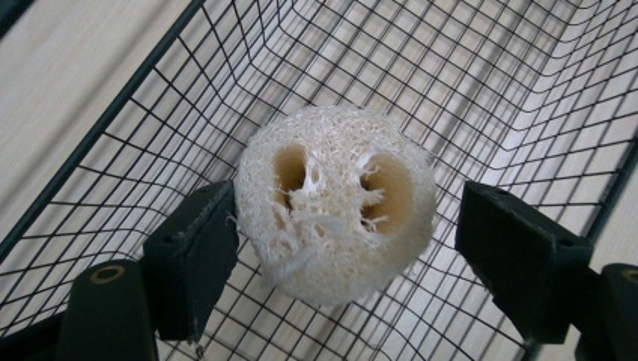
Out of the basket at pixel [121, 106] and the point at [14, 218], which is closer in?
Pretty sure it's the basket at pixel [121, 106].
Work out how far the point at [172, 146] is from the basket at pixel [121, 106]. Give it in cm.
Straight line: 7.3 centimeters.
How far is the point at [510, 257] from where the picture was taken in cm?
The point at [510, 257] sits about 7.7 centimeters away.
